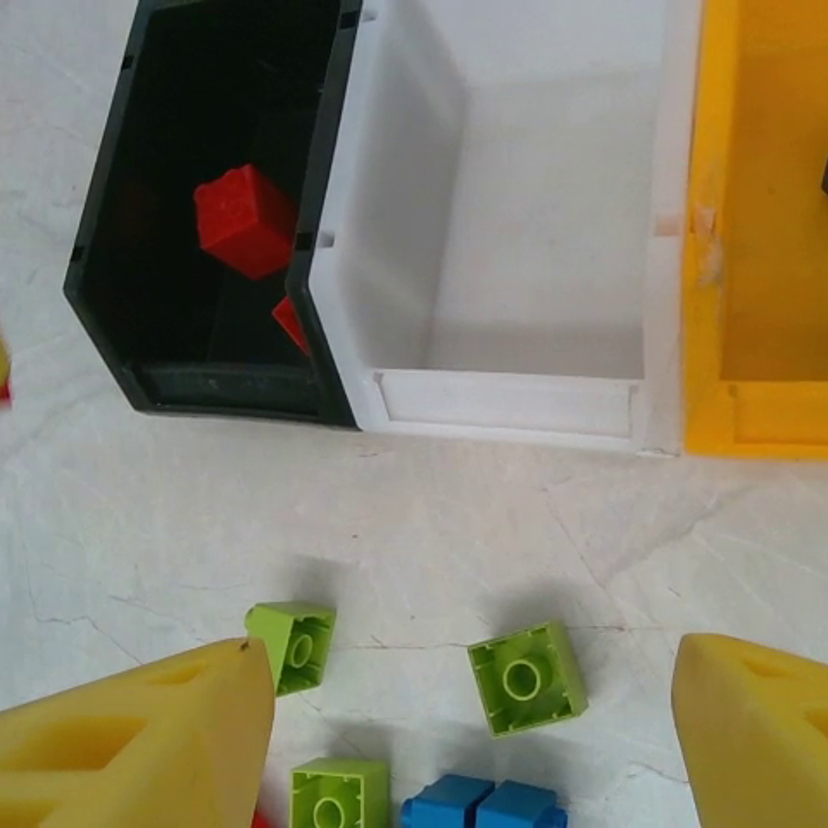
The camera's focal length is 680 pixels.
To line the lime green brick at [525, 677] up with the gripper, the robot's other arm would have to move it in this image to the left.
Vertical direction of the lime green brick at [525, 677] from the orange bin at [778, 259] in the frame: down
If the robot picked up the orange bin at [778, 259], it would carry it to the lime green brick at [525, 677] by moving it to the left in the frame.
Moving the orange bin at [778, 259] over to the white bin at [552, 259] requires a horizontal shift in the frame to the left.
For the lime green brick at [525, 677] versus the white bin at [552, 259] in the camera frame, the vertical direction is down.
